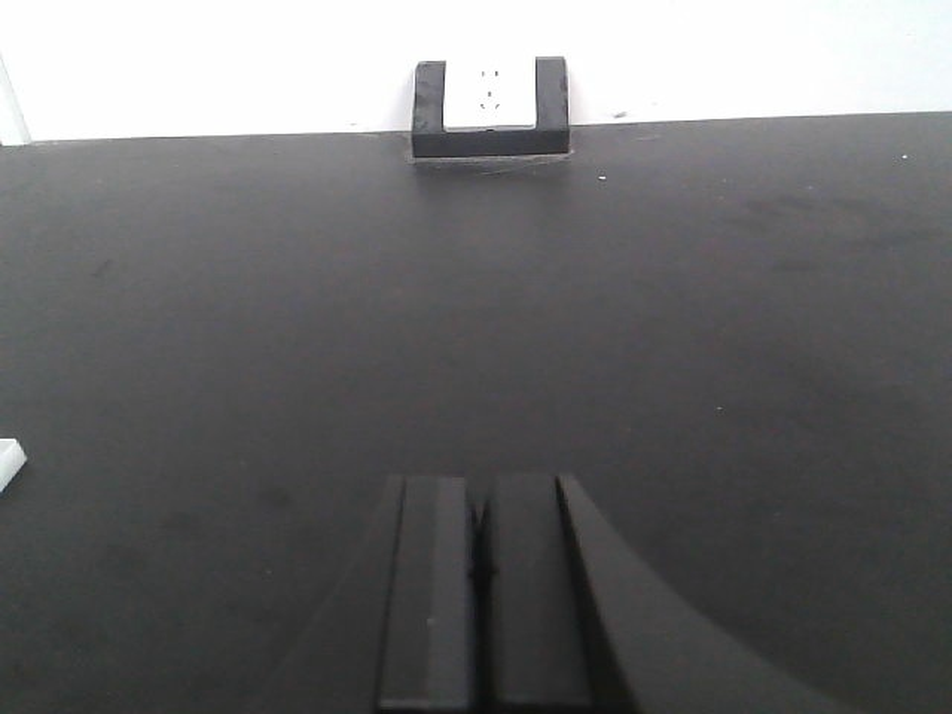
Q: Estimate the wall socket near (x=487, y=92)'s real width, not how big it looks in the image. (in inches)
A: 3.5 in
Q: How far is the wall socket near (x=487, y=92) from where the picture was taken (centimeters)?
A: 70.2 cm
